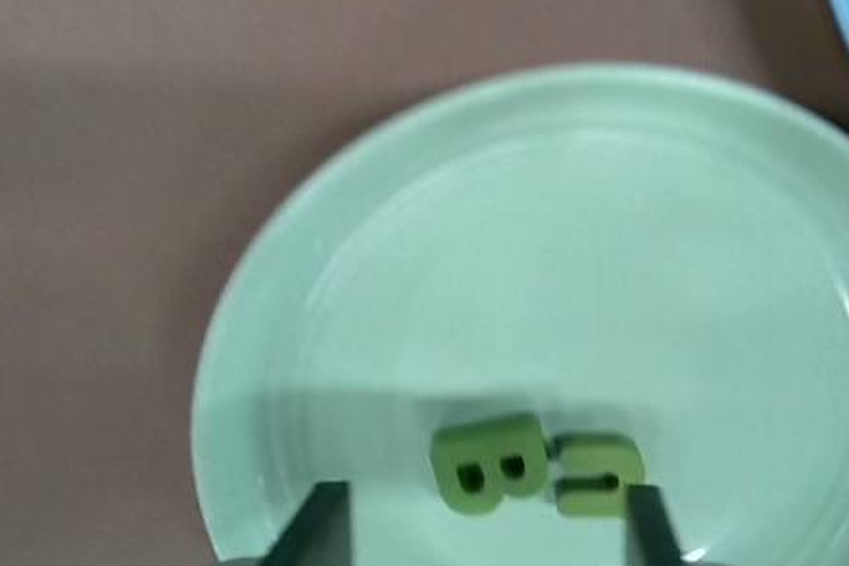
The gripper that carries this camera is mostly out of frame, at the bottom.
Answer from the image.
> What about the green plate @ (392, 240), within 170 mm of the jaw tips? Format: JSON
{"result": true}
